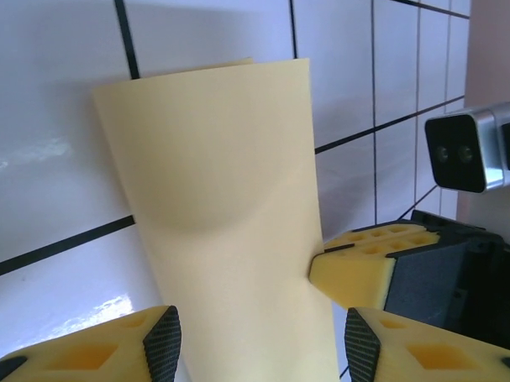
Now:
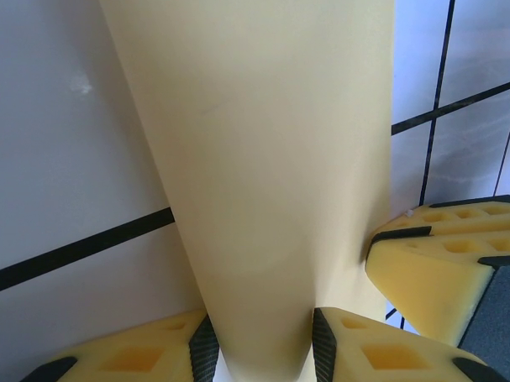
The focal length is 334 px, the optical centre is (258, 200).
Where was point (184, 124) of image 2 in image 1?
[132, 168]
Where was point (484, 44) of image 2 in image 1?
[331, 110]
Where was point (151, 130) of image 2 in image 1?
[114, 172]
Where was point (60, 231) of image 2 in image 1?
[65, 229]
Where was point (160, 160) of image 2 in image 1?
[119, 188]
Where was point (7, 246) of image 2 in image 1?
[37, 236]
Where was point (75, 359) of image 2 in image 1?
on the gripper
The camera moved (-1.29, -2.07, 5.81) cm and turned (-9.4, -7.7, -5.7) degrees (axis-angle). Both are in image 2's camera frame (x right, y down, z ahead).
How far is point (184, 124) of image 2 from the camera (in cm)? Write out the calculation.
Match in image 1: (132, 168)
Lens distortion: small
With the camera's turn undone = (132, 168) rotated by (9.4, 7.7, 5.7) degrees = (184, 104)
Parallax in y = 104 - 124 = -20 px
Pixels from centre = 104 - 200 = -96 px
Depth = (focal length * move down - pixels from centre * move ahead) / parallax = (334 * (-2.07) - (-96) * 5.81) / (-20) = (-691.38 - (-557.76)) / (-20) = -133.62 / (-20) = 6.7 cm
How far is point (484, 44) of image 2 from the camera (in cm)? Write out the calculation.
Match in image 1: (331, 110)
Lens distortion: small
With the camera's turn undone = (331, 110) rotated by (9.4, 7.7, 5.7) degrees = (398, 54)
Parallax in x = 398 - 484 = -86 px
Pixels from centre = 398 - 258 = 140 px
Depth = (focal length * move right - pixels from centre * move ahead) / parallax = (334 * (-1.29) - 140 * 5.81) / (-86) = (-430.86 - 813.4) / (-86) = -1244.26 / (-86) = 14.5 cm
